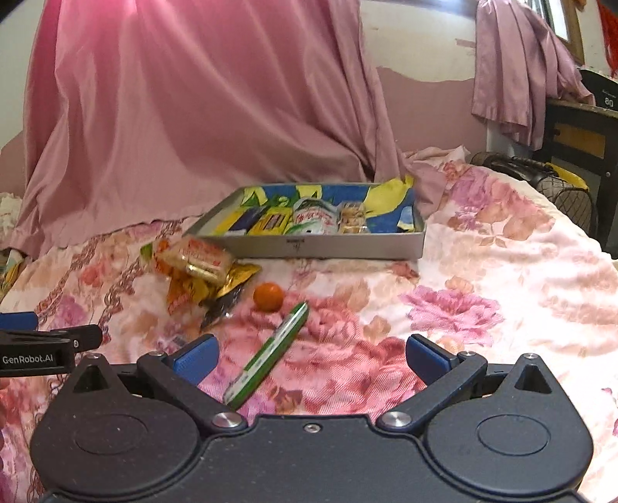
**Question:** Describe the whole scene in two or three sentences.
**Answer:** A dark gripper with blue pads reaches over a bed covered in a pink floral sheet. A long green item, a small orange round object and some shiny packets lie on the sheet in front of a grey tray holding more packets. Pink curtains hang in the background.

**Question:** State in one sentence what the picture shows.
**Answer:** The picture shows a gripper facing a floral-covered bed with a tray of packets and a few loose items on it.

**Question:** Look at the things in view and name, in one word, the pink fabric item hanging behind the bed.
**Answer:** Curtain

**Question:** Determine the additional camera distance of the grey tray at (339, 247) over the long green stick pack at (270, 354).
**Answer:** The depth of the grey tray at (339, 247) exceeds that of the long green stick pack at (270, 354) by 11.4 cm.

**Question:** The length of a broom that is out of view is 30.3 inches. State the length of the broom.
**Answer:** The broom is 30.3 inches long.

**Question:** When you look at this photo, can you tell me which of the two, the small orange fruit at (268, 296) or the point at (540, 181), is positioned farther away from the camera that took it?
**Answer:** Depth comparison of the small orange fruit at (268, 296) and the point at (540, 181): the farther is the point at (540, 181).

